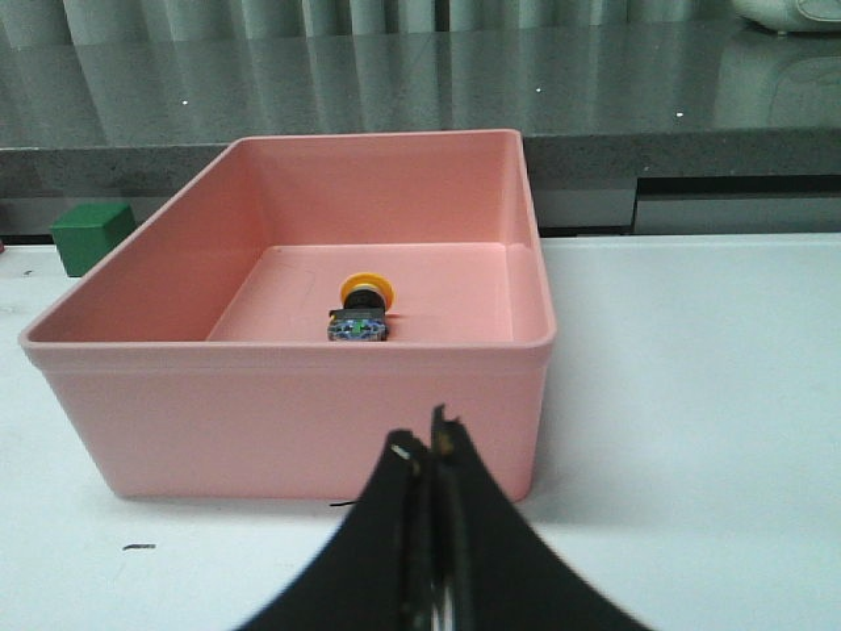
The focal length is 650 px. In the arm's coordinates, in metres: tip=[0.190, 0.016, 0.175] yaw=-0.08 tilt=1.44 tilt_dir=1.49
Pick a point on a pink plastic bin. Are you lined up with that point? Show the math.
Pink plastic bin: pixel (283, 349)
Spot straight below the gripper: below the picture
Offset right in the picture ≈ -0.065 m
Offset up in the picture ≈ 0.147 m
Picture right, in the arm's axes = (cos(yaw), sin(yaw)) = (cos(-0.08), sin(-0.08)) = (0.997, -0.080)
Picture up, in the arm's axes = (-sin(yaw), cos(yaw)) = (0.080, 0.997)
Move = offset right × picture right + offset up × picture up = -0.065 × (0.997, -0.080) + 0.147 × (0.080, 0.997) = (-0.053, 0.152) m
Target = tip + move = (0.190, 0.016) + (-0.053, 0.152) = (0.137, 0.168) m
Length of the move = √((-0.053)² + 0.152²) = 0.161 m
Lined up (within 0.02 m)? 0.161 ≥ 0.02, so no
